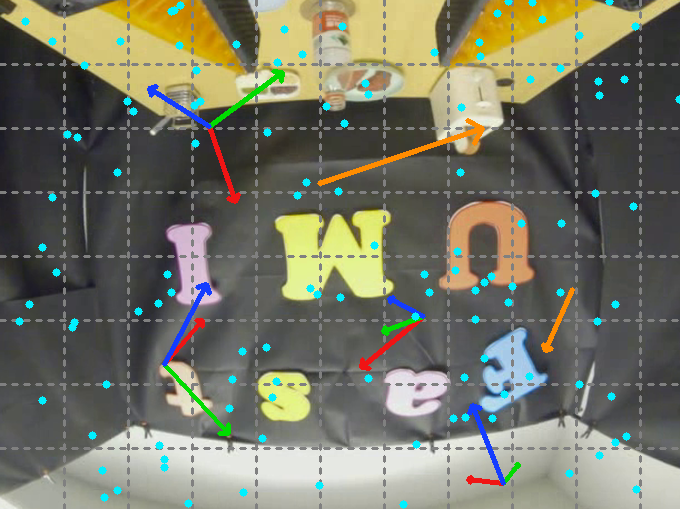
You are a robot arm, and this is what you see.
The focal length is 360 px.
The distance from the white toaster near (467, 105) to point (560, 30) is 0.297 m.
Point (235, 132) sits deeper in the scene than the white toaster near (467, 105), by 0.340 m.
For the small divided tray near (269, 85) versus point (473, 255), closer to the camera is the small divided tray near (269, 85).
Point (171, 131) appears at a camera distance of 1.063 m.
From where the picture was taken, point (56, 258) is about 0.988 m away.
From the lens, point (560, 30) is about 0.485 m away.
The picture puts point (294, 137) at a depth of 1.037 m.
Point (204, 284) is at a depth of 1.166 m.
